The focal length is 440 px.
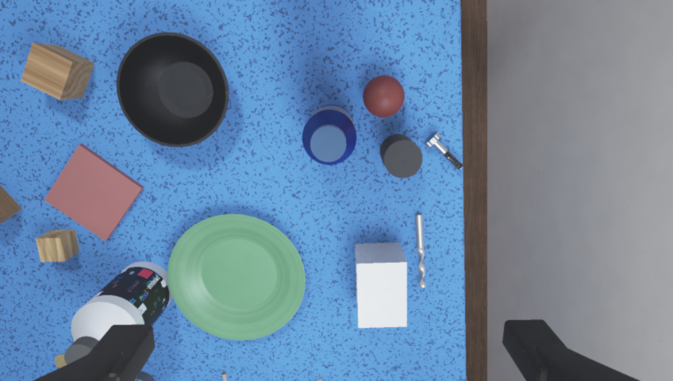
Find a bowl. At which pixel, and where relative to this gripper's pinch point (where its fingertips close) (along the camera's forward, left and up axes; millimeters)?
[172,89], offset (362, 173, 144)

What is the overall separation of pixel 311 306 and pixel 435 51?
327 millimetres

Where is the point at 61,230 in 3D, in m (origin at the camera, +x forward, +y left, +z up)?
(0.515, 0.320, -0.047)

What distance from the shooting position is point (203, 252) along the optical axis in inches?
20.36

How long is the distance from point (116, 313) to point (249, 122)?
234 millimetres

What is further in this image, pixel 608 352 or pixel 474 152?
pixel 474 152

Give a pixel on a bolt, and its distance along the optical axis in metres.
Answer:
(442, 149), 0.477 metres

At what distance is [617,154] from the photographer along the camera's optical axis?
0.608 m

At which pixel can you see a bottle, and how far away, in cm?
[329, 135], 36.6 cm

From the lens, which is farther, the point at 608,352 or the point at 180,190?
the point at 608,352

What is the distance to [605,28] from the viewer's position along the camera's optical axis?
24.09 inches

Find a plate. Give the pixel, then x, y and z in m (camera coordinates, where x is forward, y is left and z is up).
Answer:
(236,277), at (0.527, 0.119, -0.104)

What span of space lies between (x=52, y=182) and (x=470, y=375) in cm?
124.9

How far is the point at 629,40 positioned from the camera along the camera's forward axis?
562 mm

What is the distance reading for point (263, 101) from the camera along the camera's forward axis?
0.478 metres

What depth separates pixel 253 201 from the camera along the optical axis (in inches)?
19.96

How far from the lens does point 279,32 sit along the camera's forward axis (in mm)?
460

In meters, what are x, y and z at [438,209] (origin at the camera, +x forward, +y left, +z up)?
(0.508, -0.117, -0.021)

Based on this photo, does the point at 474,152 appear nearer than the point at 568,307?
No

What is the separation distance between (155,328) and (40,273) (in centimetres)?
15.1

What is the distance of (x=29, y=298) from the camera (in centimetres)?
54.1

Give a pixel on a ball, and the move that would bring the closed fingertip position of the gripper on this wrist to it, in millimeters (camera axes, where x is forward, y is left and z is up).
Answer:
(383, 96), offset (324, -48, 128)

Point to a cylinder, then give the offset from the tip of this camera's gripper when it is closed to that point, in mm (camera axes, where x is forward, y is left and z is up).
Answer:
[401, 155], offset (332, -66, 70)
